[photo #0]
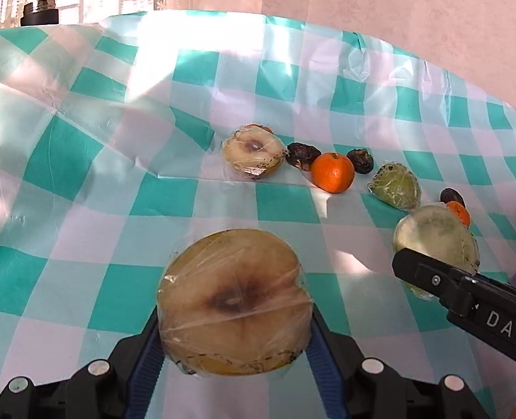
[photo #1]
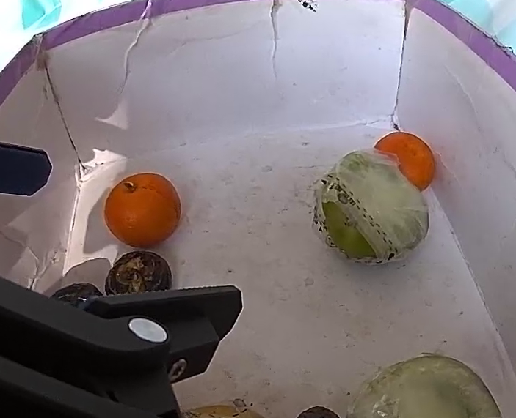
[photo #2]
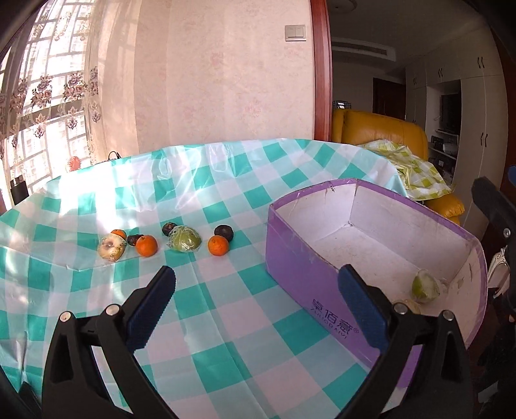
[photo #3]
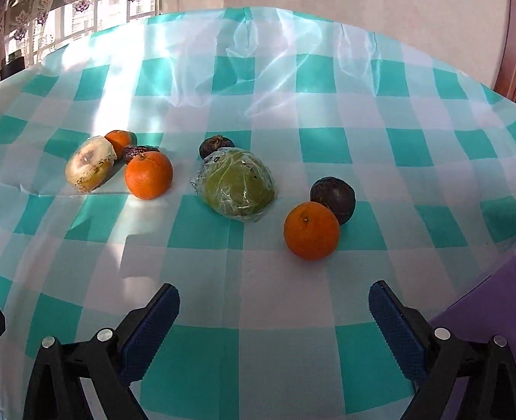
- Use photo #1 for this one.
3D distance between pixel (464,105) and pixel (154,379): 22 cm
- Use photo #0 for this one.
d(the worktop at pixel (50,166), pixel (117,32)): 26 cm
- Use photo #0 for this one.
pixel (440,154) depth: 39 cm
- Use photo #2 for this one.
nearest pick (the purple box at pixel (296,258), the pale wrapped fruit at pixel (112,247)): the purple box
